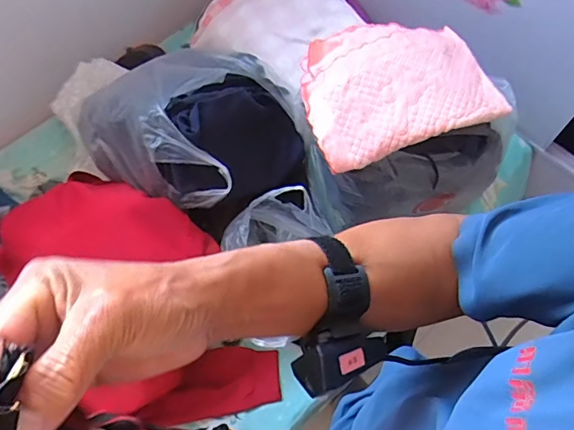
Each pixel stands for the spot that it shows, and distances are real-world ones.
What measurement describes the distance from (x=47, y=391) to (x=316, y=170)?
2.791ft

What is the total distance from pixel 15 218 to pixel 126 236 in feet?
0.792

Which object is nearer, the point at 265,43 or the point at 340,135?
the point at 340,135

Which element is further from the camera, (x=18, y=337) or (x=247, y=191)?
(x=247, y=191)

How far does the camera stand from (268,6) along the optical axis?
1.139 meters

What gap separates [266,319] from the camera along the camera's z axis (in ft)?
1.001

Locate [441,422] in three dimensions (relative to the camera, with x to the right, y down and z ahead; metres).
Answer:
(0.108, 0.146, 0.325)

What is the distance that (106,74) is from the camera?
117.0 cm

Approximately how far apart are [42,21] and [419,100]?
1715mm

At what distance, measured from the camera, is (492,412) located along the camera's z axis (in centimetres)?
26.6

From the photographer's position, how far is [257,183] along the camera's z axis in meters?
1.062

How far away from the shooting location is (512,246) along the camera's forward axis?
1.035 ft

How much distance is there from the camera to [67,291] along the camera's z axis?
236 millimetres

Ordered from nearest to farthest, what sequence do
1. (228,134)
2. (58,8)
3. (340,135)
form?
1. (340,135)
2. (228,134)
3. (58,8)

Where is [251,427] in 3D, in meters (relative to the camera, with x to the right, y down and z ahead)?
(-0.070, 0.425, 0.947)

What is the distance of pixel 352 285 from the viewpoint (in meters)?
0.325

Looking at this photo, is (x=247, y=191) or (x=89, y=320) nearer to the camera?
(x=89, y=320)

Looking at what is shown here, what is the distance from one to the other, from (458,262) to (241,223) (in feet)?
2.118

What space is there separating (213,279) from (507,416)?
180 mm

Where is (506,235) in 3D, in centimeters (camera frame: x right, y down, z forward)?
(15.9, 1.5, 33.1)

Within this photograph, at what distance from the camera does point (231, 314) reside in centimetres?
28.6

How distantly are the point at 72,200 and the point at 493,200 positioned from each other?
0.989 m

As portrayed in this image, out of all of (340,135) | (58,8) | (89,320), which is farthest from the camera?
(58,8)
